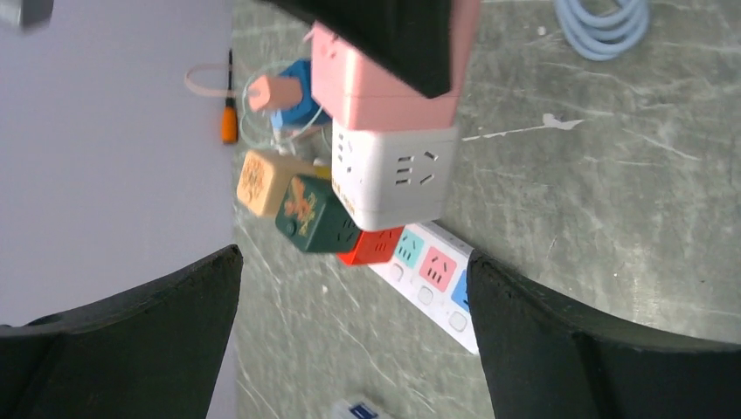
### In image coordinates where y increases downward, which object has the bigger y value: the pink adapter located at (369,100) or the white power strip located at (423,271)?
the white power strip

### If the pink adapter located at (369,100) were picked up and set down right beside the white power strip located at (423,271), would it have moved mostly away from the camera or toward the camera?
away from the camera

